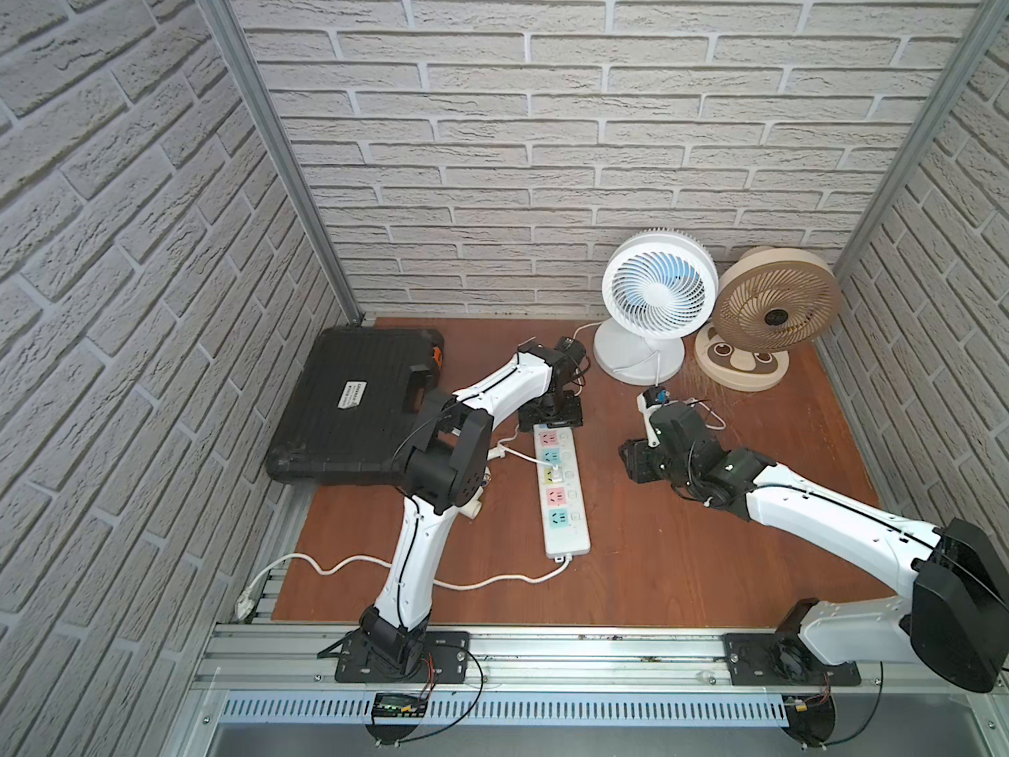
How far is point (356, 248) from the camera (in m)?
1.104
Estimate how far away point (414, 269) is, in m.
1.164
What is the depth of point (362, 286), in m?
1.194
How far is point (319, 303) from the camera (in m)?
1.105
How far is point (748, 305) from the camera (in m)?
0.934
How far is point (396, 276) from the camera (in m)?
1.175
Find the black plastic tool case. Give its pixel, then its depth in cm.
(358, 396), 98.2 cm
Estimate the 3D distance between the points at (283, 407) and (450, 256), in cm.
48.2
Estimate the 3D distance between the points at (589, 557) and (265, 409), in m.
0.667
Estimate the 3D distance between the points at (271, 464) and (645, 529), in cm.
70.4
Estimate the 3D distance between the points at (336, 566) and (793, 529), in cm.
71.9
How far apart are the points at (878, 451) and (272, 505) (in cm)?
124.7
